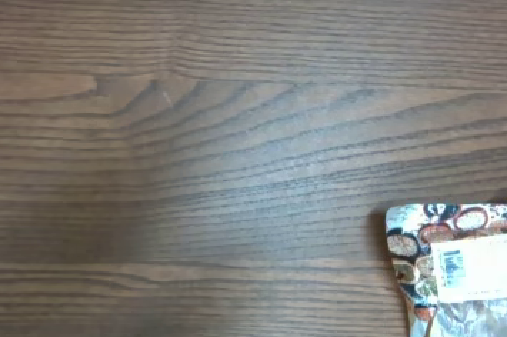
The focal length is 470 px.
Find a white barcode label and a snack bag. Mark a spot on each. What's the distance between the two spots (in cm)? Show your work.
White barcode label: pixel (476, 263), depth ≈ 28.8 cm
Snack bag: pixel (504, 266), depth ≈ 28.6 cm
Offset across the image ≈ 1.7 cm
Depth offset = 28.8 - 28.6 = 0.2 cm
Straight-line distance = sqrt(offset across the image^2 + depth offset^2) = sqrt(1.7^2 + 0.2^2) = 1.7 cm
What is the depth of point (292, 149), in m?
0.314
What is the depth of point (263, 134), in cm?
31.2
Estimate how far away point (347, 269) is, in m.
0.321
